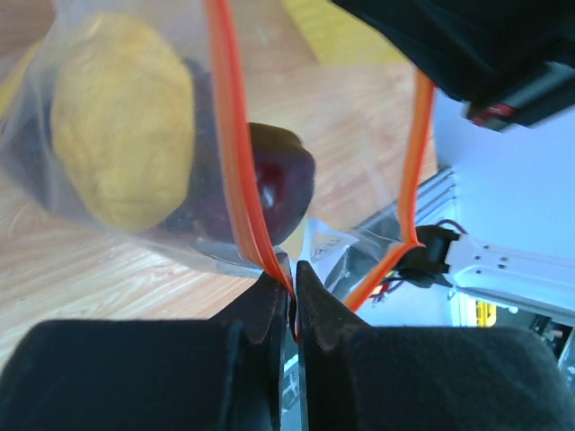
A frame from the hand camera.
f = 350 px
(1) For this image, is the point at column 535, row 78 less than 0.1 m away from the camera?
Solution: Nope.
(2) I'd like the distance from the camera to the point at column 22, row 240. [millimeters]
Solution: Roughly 285 mm.
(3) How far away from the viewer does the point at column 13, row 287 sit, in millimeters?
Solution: Roughly 284 mm.
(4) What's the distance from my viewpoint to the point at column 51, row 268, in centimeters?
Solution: Roughly 30.0 cm.
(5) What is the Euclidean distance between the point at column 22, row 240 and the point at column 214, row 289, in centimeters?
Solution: Roughly 19.2 cm.
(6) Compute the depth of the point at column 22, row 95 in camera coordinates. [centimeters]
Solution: Roughly 26.1 cm.
